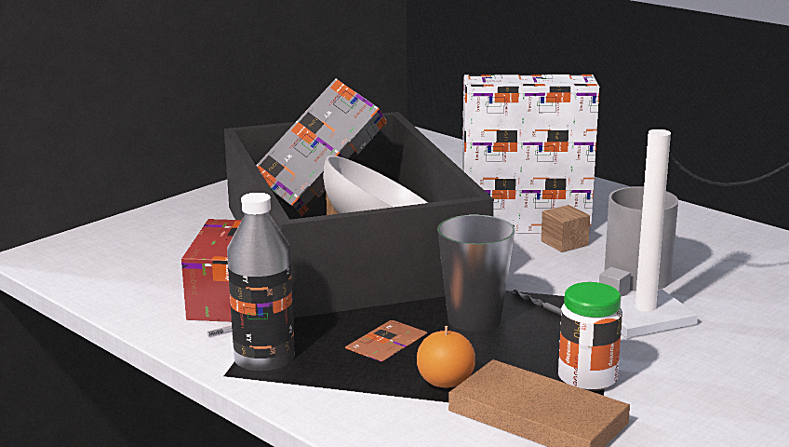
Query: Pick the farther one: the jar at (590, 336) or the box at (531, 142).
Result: The box is the farther one.
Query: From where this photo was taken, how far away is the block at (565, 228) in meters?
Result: Approximately 1.57 metres.
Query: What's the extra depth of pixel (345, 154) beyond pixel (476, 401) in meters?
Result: Pixel (345, 154) sits 0.43 metres further back.
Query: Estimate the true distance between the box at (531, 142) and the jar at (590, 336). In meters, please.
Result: Around 0.44 metres, point to point.
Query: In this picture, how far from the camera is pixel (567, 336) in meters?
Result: That's 1.23 metres.
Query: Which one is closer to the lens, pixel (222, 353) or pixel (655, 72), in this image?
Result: That would be pixel (222, 353).
